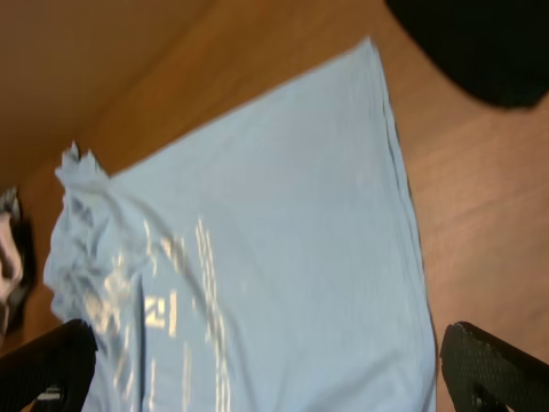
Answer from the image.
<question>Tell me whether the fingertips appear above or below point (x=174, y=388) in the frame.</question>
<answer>Above.</answer>
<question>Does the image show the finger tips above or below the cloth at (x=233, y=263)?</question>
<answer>Below.</answer>
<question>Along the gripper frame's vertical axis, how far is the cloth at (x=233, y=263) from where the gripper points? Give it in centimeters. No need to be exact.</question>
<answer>Down by 19 centimeters.</answer>
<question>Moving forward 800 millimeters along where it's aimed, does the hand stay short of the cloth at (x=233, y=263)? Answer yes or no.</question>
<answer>No.</answer>
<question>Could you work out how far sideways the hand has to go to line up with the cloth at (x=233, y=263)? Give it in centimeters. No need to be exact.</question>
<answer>Left by 4 centimeters.</answer>
